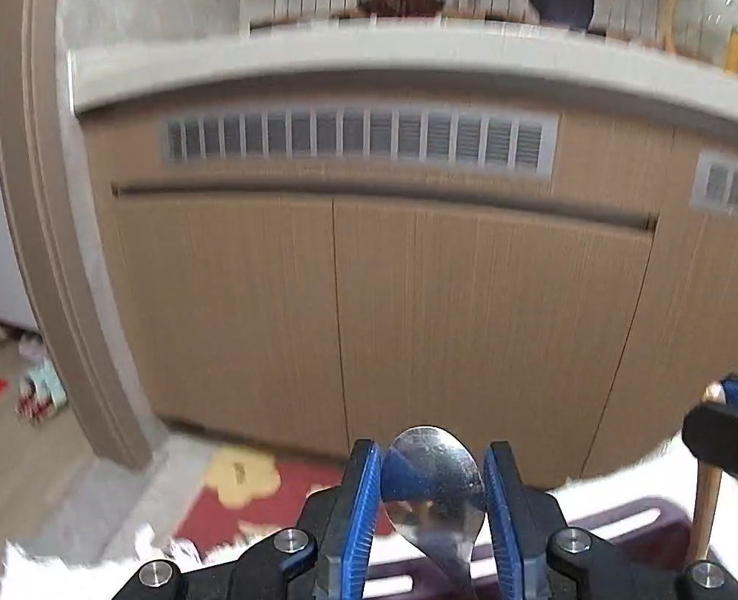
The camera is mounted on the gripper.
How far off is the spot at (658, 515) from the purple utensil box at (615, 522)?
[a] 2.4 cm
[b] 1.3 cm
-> a
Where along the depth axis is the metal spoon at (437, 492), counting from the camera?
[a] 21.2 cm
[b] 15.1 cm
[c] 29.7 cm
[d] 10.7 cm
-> d
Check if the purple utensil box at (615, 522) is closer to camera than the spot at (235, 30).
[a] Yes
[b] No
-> a
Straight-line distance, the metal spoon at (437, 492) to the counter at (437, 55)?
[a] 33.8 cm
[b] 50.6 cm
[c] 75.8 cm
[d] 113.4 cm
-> b
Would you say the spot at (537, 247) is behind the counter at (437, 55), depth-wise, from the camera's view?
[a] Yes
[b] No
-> a
